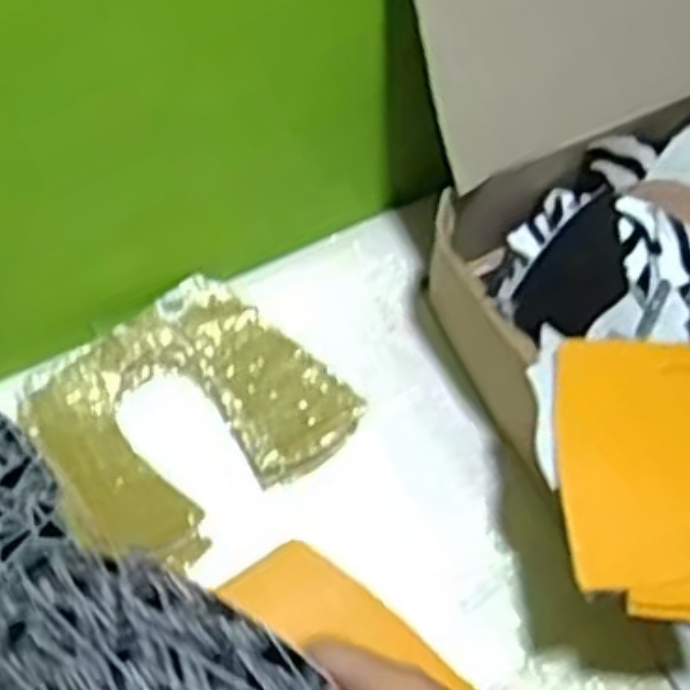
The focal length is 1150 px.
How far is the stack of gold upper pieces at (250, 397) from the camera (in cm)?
62.6
